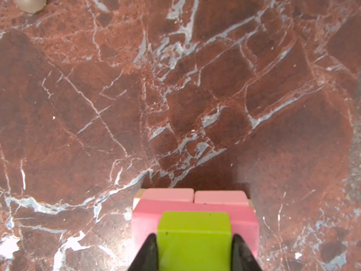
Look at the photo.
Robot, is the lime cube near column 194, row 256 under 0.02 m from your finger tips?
yes
